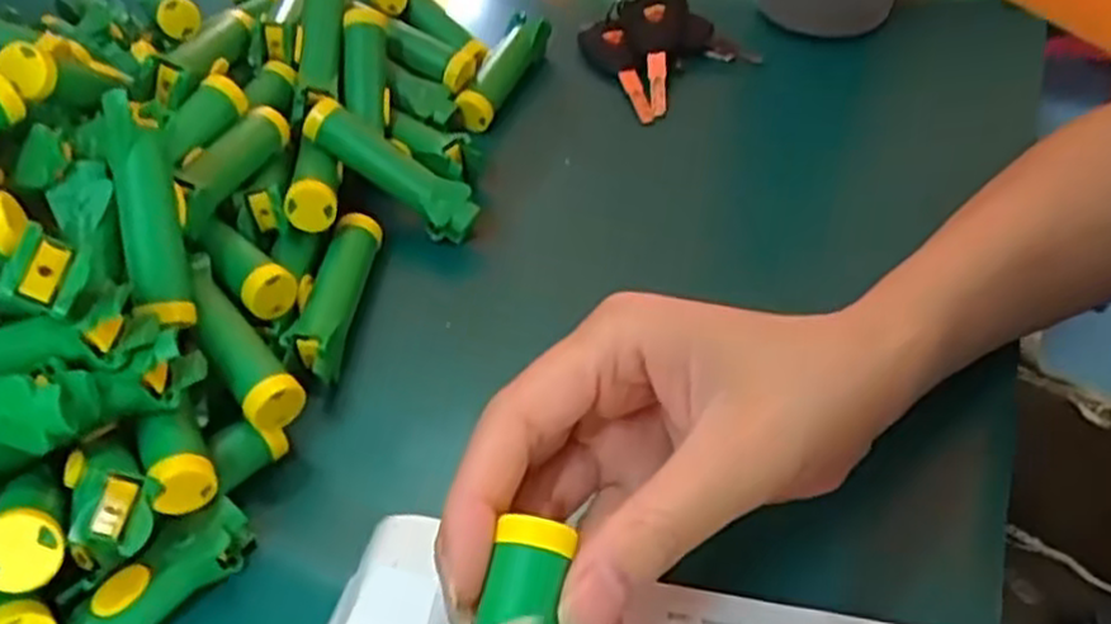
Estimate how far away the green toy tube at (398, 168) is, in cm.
36.9
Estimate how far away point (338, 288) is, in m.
0.33
